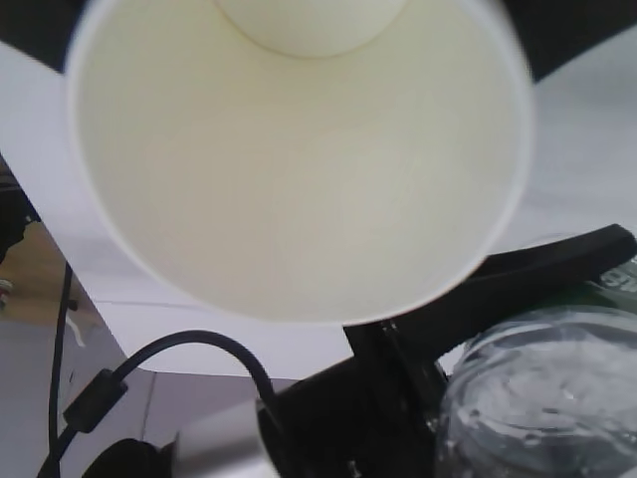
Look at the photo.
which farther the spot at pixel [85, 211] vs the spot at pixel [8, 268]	The spot at pixel [8, 268]
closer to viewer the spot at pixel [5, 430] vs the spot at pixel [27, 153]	The spot at pixel [27, 153]
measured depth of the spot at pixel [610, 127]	22.3 cm
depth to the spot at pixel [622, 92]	20.7 cm
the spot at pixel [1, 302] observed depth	168.8 cm
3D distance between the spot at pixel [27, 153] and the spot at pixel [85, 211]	4.5 cm
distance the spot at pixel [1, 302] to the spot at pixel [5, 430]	42.3 cm
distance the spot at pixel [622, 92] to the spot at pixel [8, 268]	177.9 cm
